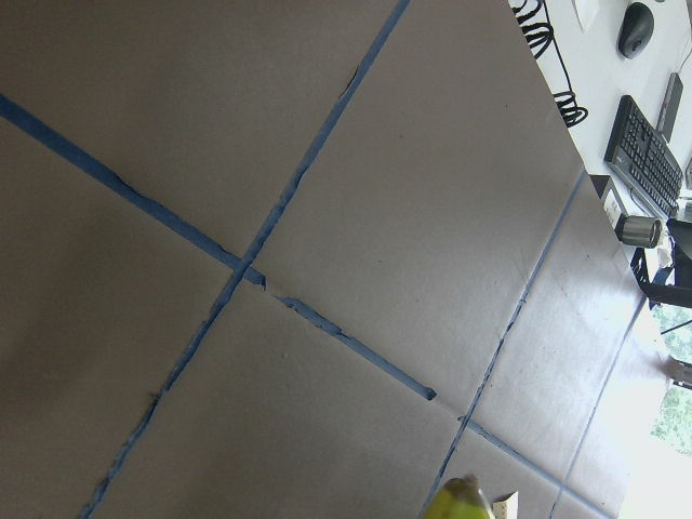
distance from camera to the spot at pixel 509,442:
28.3 inches
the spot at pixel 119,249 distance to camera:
12.6 inches
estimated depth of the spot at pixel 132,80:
12.1 inches
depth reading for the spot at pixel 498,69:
21.6 inches
